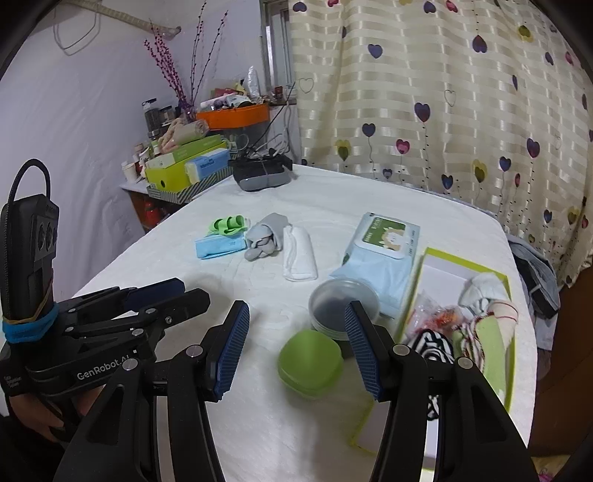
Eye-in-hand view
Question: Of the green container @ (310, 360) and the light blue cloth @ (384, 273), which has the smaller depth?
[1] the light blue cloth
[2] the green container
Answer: 2

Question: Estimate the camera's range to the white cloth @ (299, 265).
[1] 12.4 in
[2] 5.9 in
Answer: 1

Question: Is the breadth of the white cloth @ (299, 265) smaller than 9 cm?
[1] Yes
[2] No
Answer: 1

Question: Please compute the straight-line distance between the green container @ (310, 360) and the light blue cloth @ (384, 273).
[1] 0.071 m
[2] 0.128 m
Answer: 2

